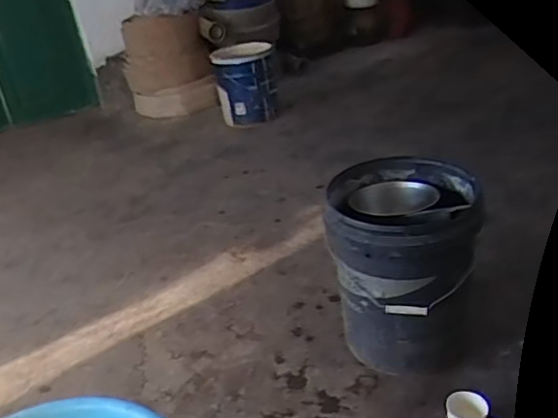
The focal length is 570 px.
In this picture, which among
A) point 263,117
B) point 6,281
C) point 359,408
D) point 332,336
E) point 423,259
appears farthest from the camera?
point 263,117

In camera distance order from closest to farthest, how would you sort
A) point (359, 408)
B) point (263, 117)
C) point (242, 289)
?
point (359, 408), point (242, 289), point (263, 117)

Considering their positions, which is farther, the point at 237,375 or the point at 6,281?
the point at 6,281

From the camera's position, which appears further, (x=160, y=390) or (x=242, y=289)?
(x=242, y=289)

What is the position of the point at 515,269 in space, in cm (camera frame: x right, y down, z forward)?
(59.3, 15.2, 142.8)

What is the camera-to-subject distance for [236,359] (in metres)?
1.252

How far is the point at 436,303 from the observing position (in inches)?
40.44

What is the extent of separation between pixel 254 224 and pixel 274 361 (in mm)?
600

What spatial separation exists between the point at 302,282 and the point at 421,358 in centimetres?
41.3

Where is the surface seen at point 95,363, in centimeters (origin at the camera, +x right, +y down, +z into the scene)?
(-41.0, 34.4, 127.4)

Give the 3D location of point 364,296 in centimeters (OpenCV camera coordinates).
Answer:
(16.3, 16.8, 108.9)

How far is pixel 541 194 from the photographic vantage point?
1.718 m

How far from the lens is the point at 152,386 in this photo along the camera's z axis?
1202mm

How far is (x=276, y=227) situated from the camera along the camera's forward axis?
5.683 ft

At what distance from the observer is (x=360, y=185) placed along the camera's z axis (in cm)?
121.0

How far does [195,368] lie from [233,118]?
1.509 meters

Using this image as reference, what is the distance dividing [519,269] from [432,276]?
1.723 ft

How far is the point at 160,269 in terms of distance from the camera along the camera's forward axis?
160.5 cm

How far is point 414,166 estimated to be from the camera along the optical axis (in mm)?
1209

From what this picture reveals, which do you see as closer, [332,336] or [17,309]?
[332,336]

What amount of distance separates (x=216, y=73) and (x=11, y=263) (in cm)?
115.5

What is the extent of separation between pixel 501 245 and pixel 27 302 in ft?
4.176

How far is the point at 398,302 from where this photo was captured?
105.0 cm
